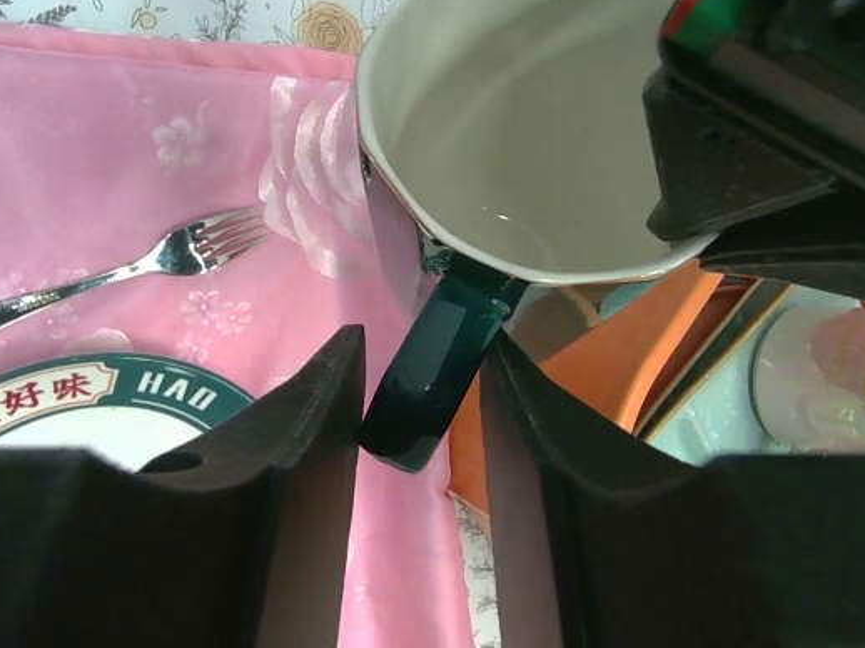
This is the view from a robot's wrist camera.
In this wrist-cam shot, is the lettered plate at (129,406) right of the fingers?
Nope
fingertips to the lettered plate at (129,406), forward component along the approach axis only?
Ignoring sideways offset, the lettered plate at (129,406) is ahead of the fingertips along the approach axis by 5.3 centimetres.
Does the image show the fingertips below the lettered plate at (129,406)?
Nope.
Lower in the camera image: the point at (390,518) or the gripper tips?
The point at (390,518) is lower in the camera image.
